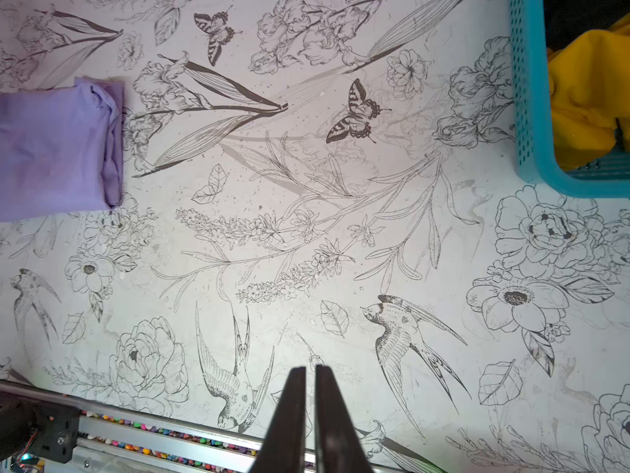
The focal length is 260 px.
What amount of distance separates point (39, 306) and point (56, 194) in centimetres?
18.0

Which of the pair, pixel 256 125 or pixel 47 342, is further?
pixel 47 342

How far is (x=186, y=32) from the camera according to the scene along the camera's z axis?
16.71 inches

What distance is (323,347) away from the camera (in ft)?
1.14

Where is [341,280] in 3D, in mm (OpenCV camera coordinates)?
(35, 53, 348)

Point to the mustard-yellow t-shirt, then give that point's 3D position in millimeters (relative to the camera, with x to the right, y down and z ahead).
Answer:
[601,94], at (265, -123, 250)

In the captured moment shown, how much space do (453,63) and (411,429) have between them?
0.42m

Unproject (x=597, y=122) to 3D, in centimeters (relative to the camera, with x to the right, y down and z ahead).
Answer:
(29.1, -11.0, 27.7)

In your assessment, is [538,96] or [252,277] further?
[252,277]

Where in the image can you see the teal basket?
(527, 102)

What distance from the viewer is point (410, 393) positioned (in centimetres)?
32.4

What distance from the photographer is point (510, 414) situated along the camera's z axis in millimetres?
303

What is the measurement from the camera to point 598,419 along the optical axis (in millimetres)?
288

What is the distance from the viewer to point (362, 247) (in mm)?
346

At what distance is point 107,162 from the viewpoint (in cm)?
42.2

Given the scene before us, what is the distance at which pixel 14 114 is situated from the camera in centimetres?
45.9

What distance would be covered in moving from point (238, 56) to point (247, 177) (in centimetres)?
18.0

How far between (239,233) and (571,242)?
15.87 inches

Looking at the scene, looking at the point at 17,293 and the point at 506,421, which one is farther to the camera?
the point at 17,293
